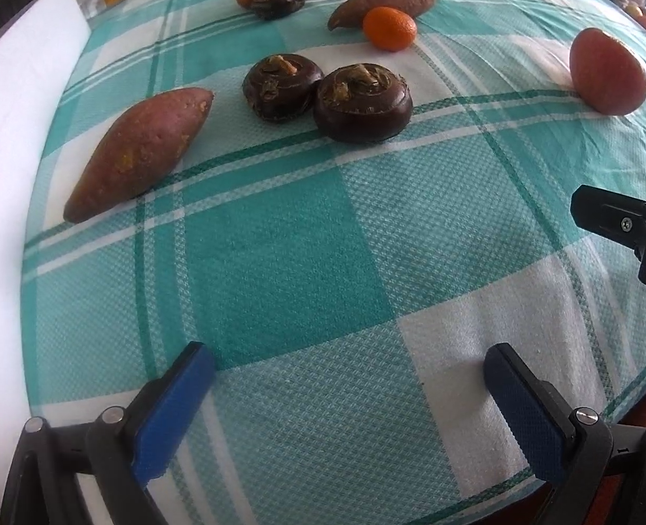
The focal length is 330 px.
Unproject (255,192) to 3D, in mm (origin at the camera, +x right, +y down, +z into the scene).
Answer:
(-30, -31, 141)

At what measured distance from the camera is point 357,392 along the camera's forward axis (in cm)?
10.7

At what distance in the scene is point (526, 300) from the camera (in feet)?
0.36

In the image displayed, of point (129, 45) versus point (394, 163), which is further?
point (129, 45)

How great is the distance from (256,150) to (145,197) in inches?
2.44

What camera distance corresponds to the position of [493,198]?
13.0 centimetres

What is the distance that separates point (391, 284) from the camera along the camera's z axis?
120 mm

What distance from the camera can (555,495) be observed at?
0.04 metres

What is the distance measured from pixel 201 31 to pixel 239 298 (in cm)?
23.6

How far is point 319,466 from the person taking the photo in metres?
0.10

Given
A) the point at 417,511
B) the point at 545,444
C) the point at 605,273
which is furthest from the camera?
the point at 605,273

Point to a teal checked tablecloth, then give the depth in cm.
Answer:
(297, 247), 12.8 cm

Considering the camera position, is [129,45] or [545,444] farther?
[129,45]

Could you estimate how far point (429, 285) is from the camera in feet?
0.39

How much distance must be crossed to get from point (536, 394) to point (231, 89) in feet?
0.68

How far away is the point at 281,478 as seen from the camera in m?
0.10

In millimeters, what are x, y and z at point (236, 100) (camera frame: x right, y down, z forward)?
(-51, -92, 167)

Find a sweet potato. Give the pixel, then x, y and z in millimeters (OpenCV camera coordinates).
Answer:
(138, 151), at (-83, -48, 123)

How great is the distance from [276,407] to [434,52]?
0.728 feet
